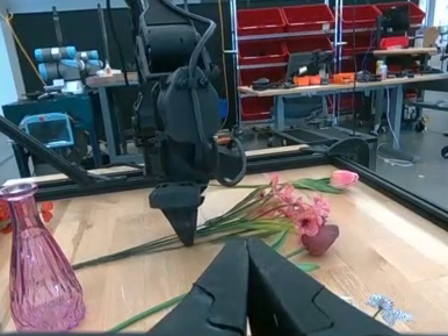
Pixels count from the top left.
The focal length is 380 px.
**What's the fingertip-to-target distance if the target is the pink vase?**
About 0.327 m.

